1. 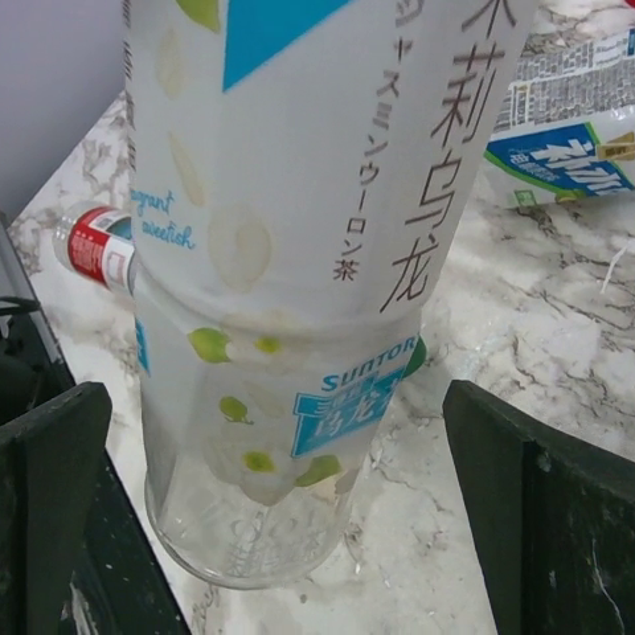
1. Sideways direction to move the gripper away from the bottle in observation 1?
left
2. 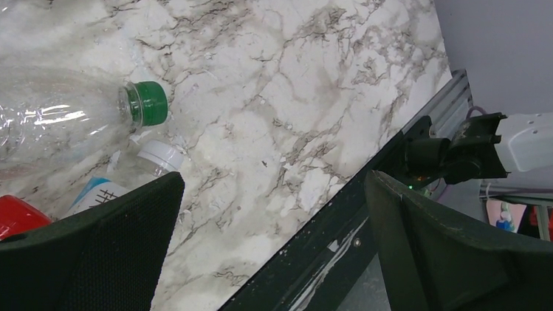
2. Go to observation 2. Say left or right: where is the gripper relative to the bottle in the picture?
right
